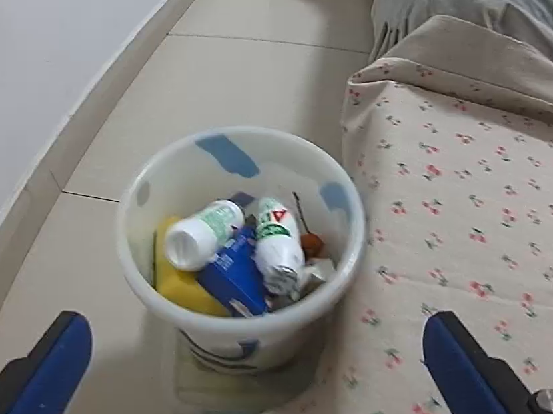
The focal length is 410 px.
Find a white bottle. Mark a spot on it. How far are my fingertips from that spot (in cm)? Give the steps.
Where the fingertips would meet: pixel (255, 311), depth ≈ 13.1 cm
White bottle: pixel (193, 242), depth ≈ 28.6 cm
Forward = object depth - fingertip depth = 28.6 - 13.1 = 15.5 cm
Right of the fingertips ≈ -4.4 cm
Down from the fingertips ≈ -0.8 cm
Distance = sqrt(forward^2 + right^2 + down^2) = sqrt(15.5^2 + (-4.4)^2 + (-0.8)^2) = 16.1 cm
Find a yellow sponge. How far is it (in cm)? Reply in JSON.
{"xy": [174, 284], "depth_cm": 29.4}
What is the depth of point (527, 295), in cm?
24.5
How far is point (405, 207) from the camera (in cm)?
29.1
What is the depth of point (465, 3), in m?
0.321
